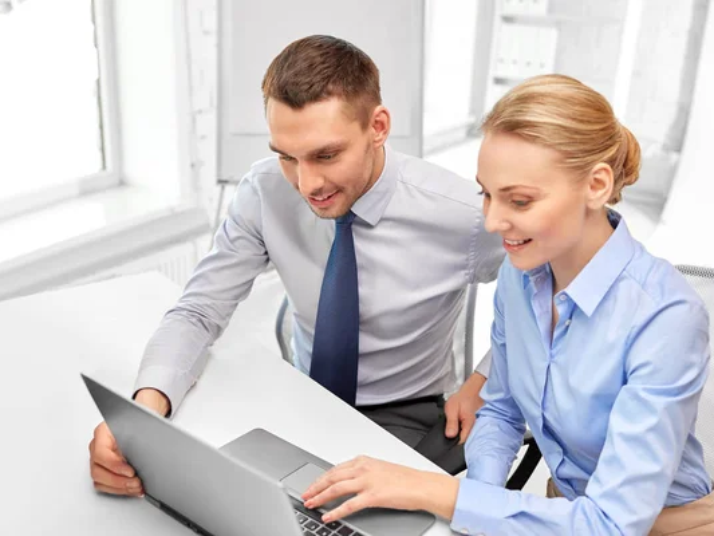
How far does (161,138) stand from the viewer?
2724mm

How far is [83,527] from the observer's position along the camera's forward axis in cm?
102

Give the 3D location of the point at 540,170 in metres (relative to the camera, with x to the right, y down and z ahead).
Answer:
(0.22, -0.12, 0.99)

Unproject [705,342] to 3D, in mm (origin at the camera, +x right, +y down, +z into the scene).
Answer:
(431, 92, 1008)

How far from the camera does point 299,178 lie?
4.31ft

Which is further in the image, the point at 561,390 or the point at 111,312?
the point at 111,312

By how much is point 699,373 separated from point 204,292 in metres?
0.85

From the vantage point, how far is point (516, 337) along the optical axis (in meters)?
1.18

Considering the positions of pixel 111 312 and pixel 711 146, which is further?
pixel 711 146

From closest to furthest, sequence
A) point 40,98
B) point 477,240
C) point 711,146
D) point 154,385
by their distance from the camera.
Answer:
point 154,385 → point 477,240 → point 40,98 → point 711,146

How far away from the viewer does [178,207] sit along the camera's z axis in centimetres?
273

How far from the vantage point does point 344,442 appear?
117 cm

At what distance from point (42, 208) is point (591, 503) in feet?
7.11

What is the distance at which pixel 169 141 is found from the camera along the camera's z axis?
107 inches

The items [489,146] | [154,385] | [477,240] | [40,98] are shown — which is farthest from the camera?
[40,98]

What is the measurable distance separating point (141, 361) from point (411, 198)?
21.7 inches

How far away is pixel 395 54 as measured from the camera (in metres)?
2.40

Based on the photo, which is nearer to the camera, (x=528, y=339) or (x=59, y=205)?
(x=528, y=339)

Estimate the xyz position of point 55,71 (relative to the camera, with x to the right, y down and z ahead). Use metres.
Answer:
(-0.97, -0.63, 2.65)

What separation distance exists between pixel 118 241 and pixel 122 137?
1.47ft

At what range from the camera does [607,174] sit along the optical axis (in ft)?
3.31

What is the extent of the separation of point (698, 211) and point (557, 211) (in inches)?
112

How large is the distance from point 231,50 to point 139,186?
722mm
